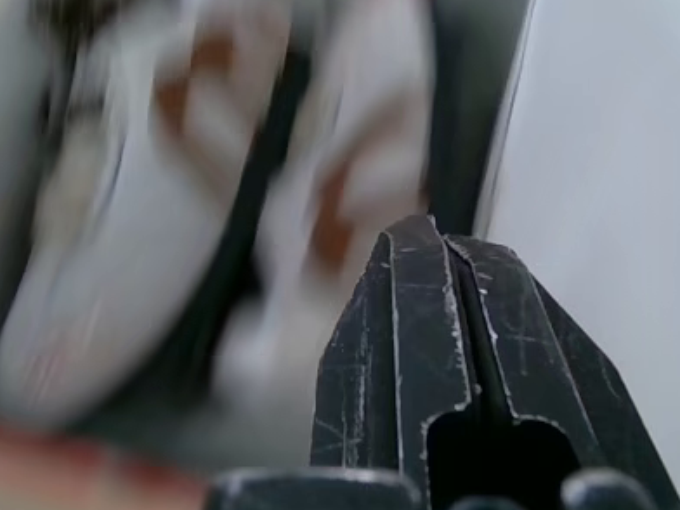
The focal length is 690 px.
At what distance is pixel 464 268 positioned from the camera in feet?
0.256

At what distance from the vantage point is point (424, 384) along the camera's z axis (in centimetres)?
6.3

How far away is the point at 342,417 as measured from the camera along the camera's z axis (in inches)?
2.58

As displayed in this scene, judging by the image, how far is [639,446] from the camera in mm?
61

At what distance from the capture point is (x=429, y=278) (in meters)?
0.074

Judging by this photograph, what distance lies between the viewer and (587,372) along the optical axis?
0.067 m

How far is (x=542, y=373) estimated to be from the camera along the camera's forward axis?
64 millimetres

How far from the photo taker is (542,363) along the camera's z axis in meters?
0.065

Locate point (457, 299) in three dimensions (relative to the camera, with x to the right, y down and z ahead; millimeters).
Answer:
(12, 5, 72)

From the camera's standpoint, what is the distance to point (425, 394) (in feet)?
0.206

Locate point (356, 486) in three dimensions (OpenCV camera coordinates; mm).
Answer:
(1, 19, 58)
